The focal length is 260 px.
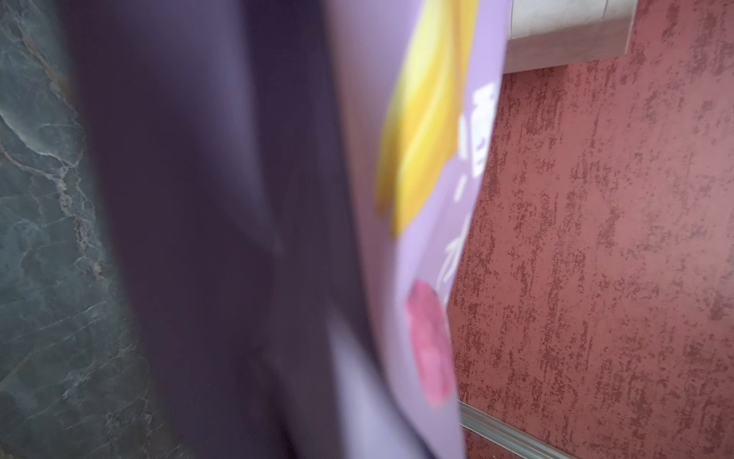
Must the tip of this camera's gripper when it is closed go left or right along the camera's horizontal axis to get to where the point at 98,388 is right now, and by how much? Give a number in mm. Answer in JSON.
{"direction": "left", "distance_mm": 152}

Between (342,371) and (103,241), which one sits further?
(103,241)

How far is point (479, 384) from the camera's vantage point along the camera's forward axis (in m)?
0.622

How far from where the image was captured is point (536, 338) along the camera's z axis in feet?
1.791

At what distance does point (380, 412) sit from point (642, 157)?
60.5 cm

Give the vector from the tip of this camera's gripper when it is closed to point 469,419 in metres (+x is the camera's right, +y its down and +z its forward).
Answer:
(0.259, 0.388, 0.529)

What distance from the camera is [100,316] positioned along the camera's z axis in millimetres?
144

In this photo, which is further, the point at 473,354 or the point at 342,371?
the point at 473,354

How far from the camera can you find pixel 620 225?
1.486 feet

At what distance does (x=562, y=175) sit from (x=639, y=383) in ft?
1.228

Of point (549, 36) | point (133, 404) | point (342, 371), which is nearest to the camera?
point (342, 371)

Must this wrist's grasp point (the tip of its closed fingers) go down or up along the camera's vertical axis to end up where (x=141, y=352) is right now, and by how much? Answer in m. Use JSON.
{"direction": "down", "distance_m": 0.025}

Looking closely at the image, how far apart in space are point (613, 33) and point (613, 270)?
375 mm

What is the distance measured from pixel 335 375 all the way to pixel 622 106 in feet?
2.026

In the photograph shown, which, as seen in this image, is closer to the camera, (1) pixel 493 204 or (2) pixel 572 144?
(2) pixel 572 144

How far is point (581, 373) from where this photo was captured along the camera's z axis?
0.509 meters

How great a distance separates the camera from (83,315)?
0.456 ft

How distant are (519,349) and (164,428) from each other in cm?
63.0

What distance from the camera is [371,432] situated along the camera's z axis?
0.068 meters

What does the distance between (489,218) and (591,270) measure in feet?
0.641

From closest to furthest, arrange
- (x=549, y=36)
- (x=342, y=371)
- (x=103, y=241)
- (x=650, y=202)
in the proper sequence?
1. (x=342, y=371)
2. (x=103, y=241)
3. (x=549, y=36)
4. (x=650, y=202)

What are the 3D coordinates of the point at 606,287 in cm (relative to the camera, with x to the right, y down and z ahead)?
(44.8, 10.8, 47.3)

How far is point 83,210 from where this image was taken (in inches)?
5.26

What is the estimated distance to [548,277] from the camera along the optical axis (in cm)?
52.1

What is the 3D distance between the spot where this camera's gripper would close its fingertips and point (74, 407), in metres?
0.169

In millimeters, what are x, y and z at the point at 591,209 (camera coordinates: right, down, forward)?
(420, -25, 472)

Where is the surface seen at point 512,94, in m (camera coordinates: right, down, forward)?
(0.303, -0.245, 0.520)
